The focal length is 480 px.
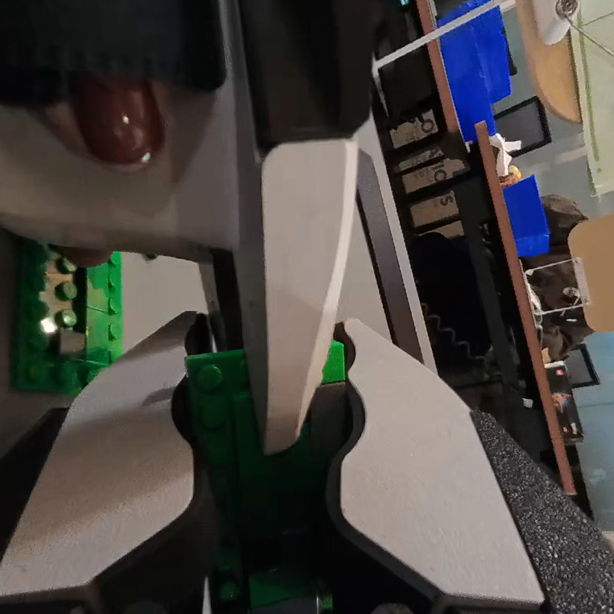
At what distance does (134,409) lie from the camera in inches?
3.47

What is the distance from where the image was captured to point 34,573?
57 mm

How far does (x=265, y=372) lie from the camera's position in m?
0.08

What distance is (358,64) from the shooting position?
6.6 centimetres

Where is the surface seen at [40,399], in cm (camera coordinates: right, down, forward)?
(-6.9, 2.4, 11.5)

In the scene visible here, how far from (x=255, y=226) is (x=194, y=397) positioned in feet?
0.13

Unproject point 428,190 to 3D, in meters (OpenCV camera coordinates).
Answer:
(0.458, -0.428, 1.965)

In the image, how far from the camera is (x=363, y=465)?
7.9 cm

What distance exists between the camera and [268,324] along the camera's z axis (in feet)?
0.24

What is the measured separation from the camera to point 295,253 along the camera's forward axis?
0.235 feet

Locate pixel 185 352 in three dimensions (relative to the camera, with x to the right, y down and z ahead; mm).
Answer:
(-28, 11, 107)

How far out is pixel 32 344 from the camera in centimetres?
11.3

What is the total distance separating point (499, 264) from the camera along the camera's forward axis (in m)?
1.66
